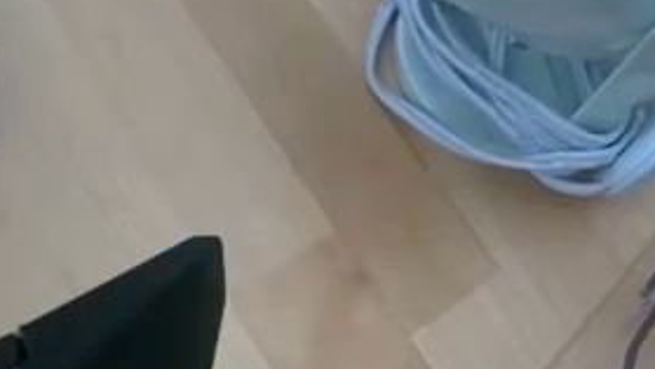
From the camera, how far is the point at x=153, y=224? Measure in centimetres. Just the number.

28.6

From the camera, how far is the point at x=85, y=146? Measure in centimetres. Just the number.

29.3

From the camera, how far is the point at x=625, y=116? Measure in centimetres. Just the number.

26.1

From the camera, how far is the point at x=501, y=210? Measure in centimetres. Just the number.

30.8

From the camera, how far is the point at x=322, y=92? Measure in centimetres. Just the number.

31.7

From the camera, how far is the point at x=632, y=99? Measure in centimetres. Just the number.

24.9

